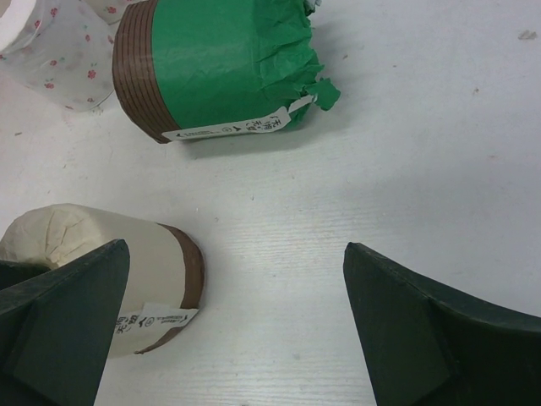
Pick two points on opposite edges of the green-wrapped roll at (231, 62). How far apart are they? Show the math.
True size ~ 14.6 cm
Edges: (114, 75), (315, 54)
Apparent size = sqrt((315 - 114)**2 + (75 - 54)**2) = 202 px
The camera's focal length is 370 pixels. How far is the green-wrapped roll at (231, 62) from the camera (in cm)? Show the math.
Distance = focal length * true size / apparent size = 370 * 14.6 / 202 = 26.7 cm
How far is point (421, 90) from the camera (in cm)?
28.7
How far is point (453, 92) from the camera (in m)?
0.28
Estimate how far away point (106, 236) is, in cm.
23.2
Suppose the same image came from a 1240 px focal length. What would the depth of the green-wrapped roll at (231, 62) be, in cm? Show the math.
Distance = focal length * true size / apparent size = 1240 * 14.6 / 202 = 89.6 cm
